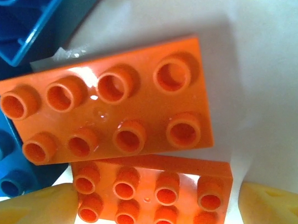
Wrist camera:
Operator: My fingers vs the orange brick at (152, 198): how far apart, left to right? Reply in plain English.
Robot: Roughly 0.1 inches to the left for the orange brick at (152, 198).
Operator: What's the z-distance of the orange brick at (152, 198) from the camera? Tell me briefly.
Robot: Looks like 3.4 inches.
